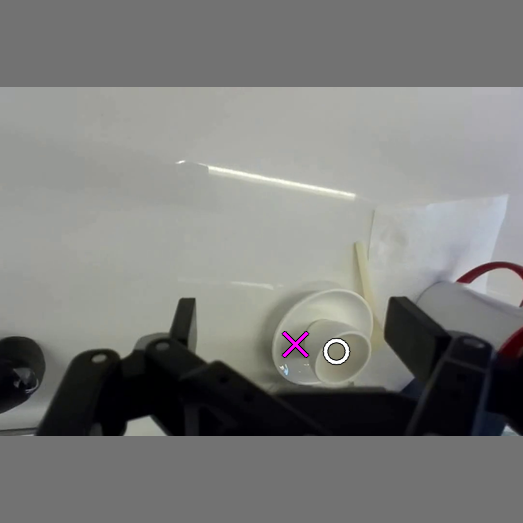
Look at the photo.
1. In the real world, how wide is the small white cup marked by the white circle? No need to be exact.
66 millimeters wide.
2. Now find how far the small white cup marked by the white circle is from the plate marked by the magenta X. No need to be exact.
Straight line: 51 millimeters.
